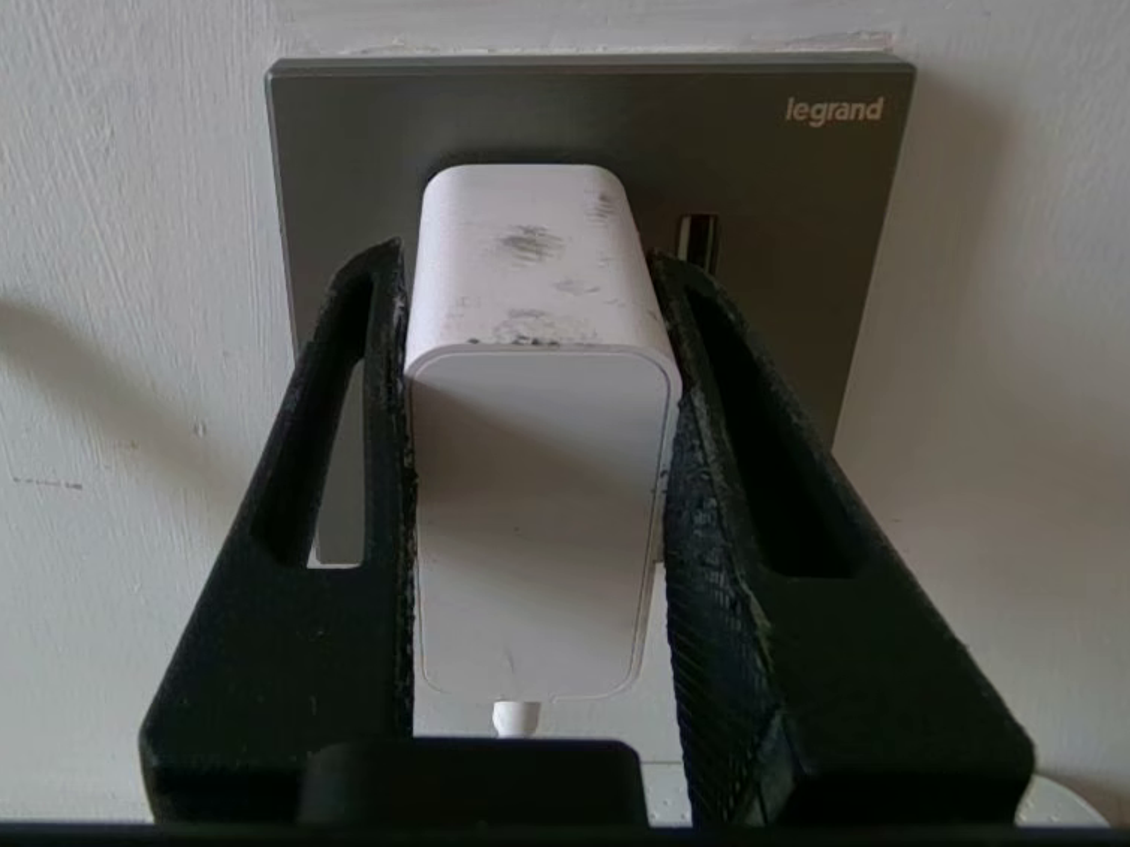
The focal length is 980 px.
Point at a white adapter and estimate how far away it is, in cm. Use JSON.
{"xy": [542, 377], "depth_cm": 10.1}
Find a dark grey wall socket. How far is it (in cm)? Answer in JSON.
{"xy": [743, 138], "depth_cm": 12.9}
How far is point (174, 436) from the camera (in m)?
0.163
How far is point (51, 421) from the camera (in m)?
0.163
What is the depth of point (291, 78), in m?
0.127
